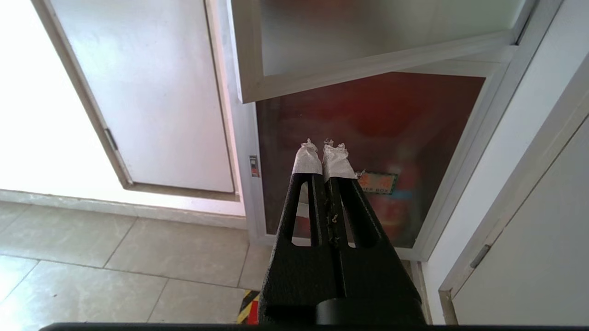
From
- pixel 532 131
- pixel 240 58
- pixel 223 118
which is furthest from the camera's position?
pixel 223 118

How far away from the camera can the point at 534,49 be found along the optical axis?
0.60 meters

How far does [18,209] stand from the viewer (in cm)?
153.1

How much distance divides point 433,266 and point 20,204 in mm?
2011

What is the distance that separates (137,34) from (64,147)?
0.69 m

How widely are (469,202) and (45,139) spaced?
1.64 m

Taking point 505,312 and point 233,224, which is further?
point 233,224

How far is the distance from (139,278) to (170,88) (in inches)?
31.87

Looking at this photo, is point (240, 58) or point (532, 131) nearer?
point (240, 58)

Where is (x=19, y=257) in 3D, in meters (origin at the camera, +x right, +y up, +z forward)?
(-1.233, -0.412, 1.324)

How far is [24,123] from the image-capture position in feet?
4.00

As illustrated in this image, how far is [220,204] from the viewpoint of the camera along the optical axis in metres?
1.38

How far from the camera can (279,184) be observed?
98.0 cm

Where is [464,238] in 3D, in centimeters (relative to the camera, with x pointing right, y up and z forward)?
(48.5, -20.7, 83.6)

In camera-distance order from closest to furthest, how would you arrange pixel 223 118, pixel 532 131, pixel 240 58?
pixel 240 58, pixel 532 131, pixel 223 118

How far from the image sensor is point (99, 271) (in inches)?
50.16

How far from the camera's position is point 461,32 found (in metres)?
0.53

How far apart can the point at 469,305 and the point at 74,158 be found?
63.18 inches

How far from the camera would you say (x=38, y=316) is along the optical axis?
1136 millimetres

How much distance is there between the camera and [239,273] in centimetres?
128.1

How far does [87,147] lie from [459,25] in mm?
1402

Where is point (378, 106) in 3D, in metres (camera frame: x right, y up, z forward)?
(0.216, 0.151, 0.757)

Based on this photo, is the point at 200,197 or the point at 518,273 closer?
the point at 518,273
